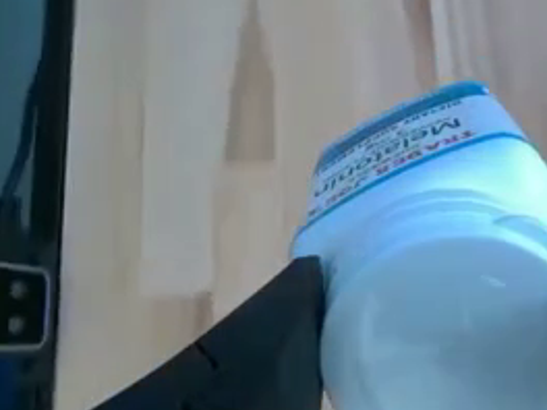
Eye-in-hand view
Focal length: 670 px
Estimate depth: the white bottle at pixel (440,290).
Close to 0.090 m.

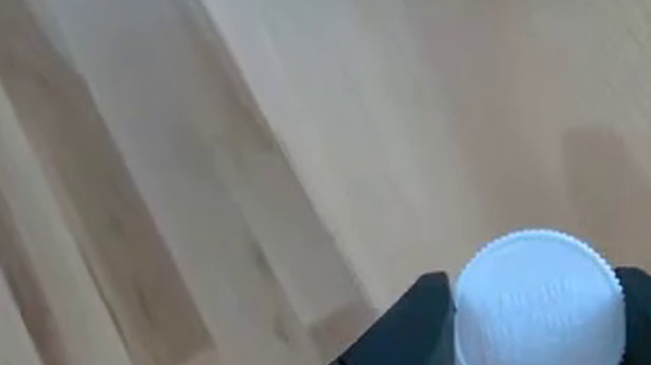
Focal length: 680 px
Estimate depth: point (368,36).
Close to 0.197 m.

